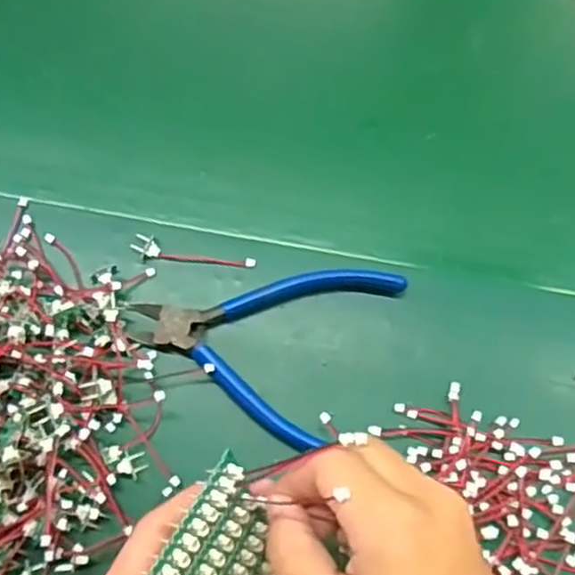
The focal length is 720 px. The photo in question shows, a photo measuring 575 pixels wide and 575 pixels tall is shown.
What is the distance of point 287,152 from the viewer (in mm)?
436

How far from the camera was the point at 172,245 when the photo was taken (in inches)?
15.82

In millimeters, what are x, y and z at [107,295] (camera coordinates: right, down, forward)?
(-96, 4, 378)

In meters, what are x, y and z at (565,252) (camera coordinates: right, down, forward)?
(0.156, -0.019, 0.412)

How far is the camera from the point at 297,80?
0.449 meters

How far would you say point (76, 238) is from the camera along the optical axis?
403 millimetres

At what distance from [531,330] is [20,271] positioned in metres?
0.275

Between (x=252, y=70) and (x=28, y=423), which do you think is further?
(x=252, y=70)

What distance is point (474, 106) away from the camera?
439mm

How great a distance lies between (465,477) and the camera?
35.4 cm

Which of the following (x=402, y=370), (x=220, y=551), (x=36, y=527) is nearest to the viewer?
(x=220, y=551)

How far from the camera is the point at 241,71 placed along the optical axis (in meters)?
0.450

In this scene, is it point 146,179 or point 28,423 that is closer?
point 28,423

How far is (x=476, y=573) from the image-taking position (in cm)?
25.3

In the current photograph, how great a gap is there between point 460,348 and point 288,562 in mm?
164

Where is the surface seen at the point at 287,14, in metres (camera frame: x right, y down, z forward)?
(-0.001, -0.169, 0.459)

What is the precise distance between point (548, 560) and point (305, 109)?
0.285 m

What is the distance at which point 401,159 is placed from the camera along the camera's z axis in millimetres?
434

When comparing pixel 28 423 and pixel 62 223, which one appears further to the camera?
pixel 62 223

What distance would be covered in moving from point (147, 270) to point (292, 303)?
0.082 metres

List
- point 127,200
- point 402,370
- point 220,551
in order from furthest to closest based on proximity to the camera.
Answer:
1. point 127,200
2. point 402,370
3. point 220,551

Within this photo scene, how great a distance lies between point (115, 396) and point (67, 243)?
0.095m

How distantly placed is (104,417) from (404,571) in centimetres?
18.5
